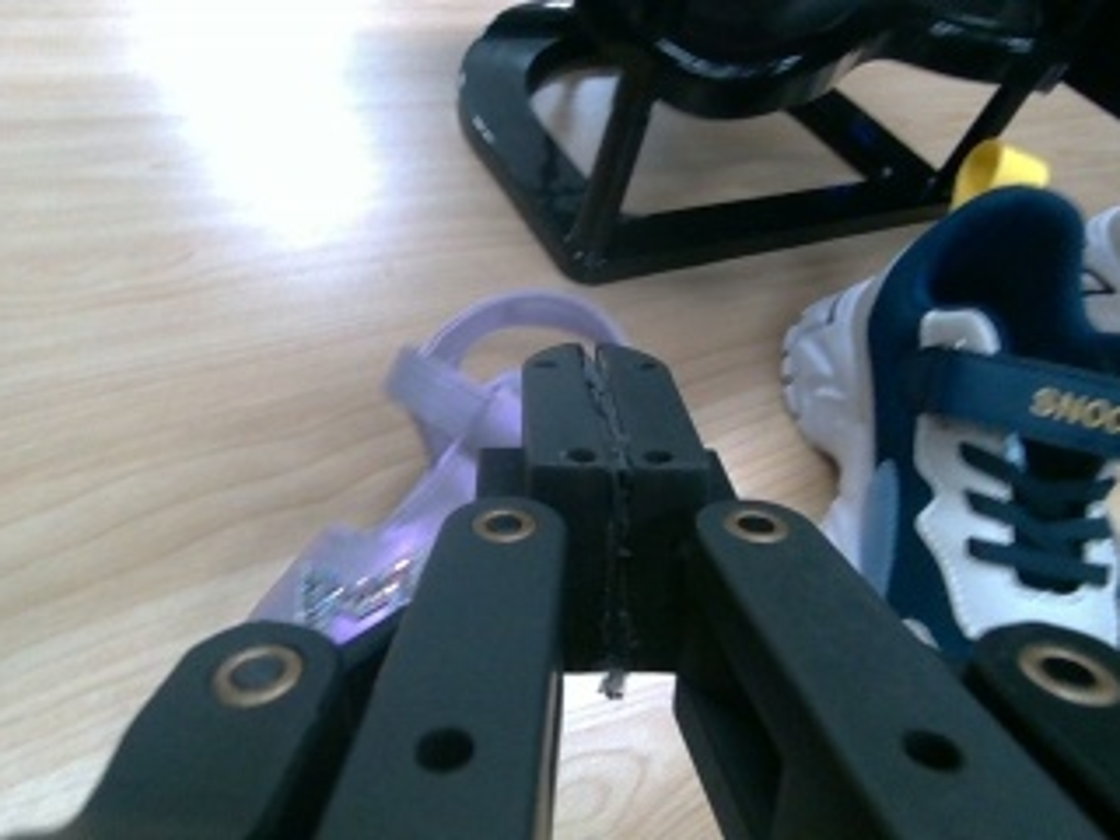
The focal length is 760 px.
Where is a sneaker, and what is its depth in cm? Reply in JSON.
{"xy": [974, 407], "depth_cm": 20.7}
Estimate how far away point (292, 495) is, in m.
0.242
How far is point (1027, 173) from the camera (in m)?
0.263
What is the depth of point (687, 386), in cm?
30.8
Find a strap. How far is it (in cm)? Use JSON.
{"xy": [1076, 411], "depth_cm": 20.1}
